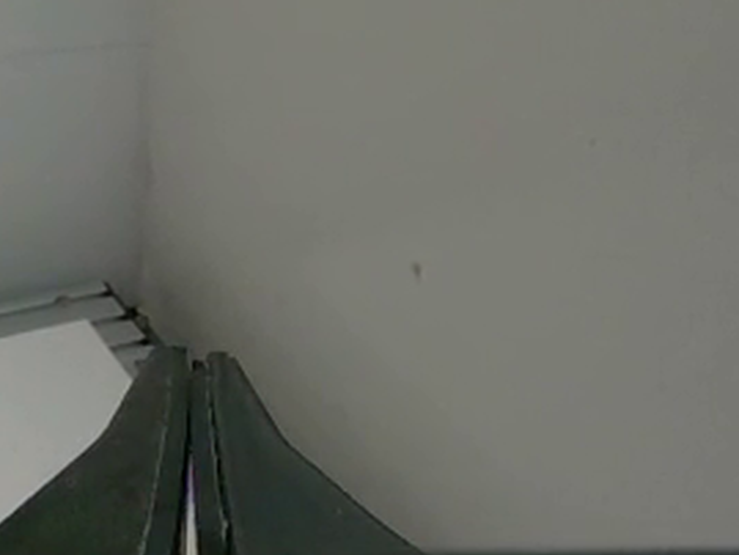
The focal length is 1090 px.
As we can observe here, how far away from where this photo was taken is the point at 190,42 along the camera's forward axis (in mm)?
644

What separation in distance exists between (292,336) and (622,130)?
26.4 centimetres

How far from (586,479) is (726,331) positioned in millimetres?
99

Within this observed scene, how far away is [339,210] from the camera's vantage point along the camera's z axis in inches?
22.13

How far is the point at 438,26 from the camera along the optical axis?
0.476m

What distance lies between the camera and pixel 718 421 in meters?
0.407

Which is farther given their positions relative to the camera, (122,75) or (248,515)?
(122,75)

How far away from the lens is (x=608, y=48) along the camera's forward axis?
1.342ft

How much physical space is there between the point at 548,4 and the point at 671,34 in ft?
0.187

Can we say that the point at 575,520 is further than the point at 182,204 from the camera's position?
No

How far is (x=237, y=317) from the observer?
0.668 meters

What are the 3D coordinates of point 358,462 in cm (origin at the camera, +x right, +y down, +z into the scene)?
(-0.7, 9.9, 59.3)

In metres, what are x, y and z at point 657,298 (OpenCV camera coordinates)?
(0.104, 0.007, 0.417)

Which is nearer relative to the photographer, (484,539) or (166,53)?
(484,539)

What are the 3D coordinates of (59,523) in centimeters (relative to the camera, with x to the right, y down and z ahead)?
(-2.5, 2.0, 8.5)

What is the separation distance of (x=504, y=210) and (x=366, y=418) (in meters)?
0.161

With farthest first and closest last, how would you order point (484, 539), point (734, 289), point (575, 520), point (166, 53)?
point (166, 53), point (484, 539), point (575, 520), point (734, 289)

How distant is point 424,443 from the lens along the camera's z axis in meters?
0.543

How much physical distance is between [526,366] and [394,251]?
9.3 cm

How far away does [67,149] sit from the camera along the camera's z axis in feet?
2.269

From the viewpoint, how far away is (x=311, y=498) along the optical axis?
0.094 meters

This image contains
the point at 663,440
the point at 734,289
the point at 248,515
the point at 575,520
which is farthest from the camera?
the point at 575,520

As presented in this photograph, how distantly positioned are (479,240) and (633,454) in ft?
0.358
